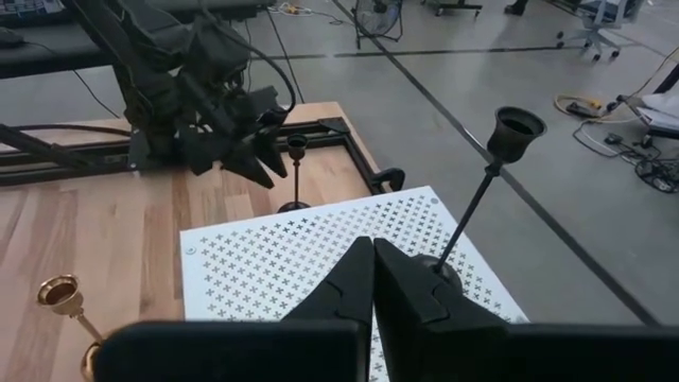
lens-to-pixel (238, 272) distance (meters) = 0.35
can see the platform = yes
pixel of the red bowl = not visible
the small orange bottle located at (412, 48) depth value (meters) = not in the image
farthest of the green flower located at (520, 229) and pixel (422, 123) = no green flower visible
nearer item, pixel (398, 187) vs pixel (587, 37) = pixel (398, 187)
